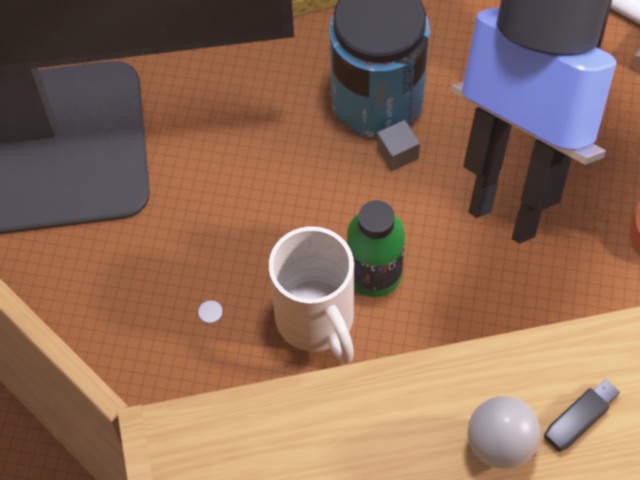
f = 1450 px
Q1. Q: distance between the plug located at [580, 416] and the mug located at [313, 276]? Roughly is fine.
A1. 0.4 m.

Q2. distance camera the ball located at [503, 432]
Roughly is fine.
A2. 0.8 m.

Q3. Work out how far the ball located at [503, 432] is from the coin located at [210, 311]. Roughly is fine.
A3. 0.5 m.

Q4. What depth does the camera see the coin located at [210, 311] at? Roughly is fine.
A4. 1.3 m.

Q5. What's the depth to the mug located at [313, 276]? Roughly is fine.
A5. 1.3 m.

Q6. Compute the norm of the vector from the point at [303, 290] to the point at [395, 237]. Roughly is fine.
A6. 0.1 m.

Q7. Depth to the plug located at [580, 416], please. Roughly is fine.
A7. 0.9 m.

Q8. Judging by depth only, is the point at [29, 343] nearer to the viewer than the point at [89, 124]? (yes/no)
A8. Yes.

